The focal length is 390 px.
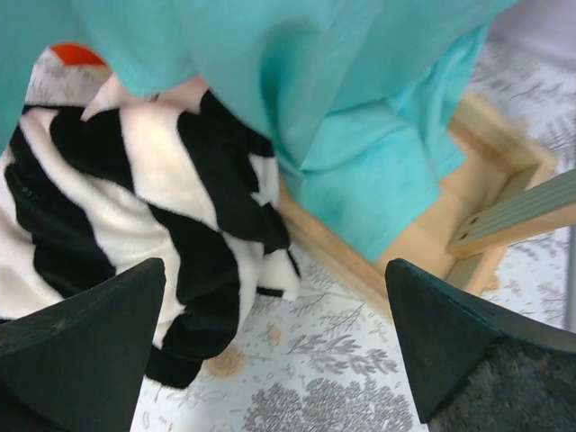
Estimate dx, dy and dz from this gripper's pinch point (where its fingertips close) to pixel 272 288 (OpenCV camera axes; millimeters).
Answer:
(-9, 41, 179)

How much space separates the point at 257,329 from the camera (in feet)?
1.172

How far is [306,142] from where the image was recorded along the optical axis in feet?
1.030

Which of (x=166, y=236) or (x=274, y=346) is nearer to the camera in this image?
(x=166, y=236)

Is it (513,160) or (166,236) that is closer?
(166,236)

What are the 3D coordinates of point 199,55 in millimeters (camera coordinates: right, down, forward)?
(-38, -69, 166)

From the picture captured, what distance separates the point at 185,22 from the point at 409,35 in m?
0.193

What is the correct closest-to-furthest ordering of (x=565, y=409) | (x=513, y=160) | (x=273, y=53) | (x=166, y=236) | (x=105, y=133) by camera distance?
(x=565, y=409) < (x=273, y=53) < (x=105, y=133) < (x=166, y=236) < (x=513, y=160)

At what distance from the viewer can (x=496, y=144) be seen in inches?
16.94

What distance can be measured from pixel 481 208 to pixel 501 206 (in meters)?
0.070

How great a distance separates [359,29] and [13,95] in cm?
18.0

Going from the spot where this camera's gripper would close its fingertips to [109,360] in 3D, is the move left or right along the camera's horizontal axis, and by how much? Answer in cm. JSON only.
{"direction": "left", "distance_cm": 4.2}

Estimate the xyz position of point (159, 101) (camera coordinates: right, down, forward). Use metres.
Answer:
(-0.097, -0.086, 0.291)

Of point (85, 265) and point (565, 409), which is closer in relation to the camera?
point (565, 409)

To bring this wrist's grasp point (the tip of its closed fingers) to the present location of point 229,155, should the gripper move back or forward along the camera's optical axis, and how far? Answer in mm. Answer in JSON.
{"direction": "forward", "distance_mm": 109}

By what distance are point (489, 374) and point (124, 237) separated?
26.6 cm

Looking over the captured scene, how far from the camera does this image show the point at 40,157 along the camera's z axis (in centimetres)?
26.5

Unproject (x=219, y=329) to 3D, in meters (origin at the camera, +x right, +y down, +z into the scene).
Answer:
(-0.056, 0.092, 0.311)

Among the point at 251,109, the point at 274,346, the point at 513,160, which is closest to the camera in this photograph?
the point at 251,109

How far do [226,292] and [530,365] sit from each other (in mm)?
255

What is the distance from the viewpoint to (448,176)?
1.414 ft

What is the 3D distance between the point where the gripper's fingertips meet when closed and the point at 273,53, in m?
0.100

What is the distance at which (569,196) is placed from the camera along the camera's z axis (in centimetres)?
27.2

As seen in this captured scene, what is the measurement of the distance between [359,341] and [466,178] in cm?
21.6

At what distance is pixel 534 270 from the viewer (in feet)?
1.405

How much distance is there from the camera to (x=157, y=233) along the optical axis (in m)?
0.302

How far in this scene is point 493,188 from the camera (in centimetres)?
43.9
